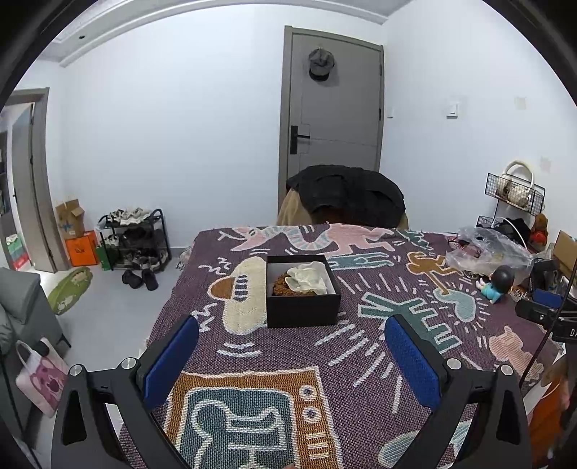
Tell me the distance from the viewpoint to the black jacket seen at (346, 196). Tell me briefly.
It's roughly 81.8 centimetres from the lens.
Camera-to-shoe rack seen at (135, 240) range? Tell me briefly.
Looks like 154.3 centimetres.
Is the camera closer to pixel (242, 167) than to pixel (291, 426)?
no
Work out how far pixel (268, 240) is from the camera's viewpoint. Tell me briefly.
Depth: 57.0 centimetres.
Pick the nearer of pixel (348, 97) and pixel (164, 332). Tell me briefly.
The nearer one is pixel (164, 332).
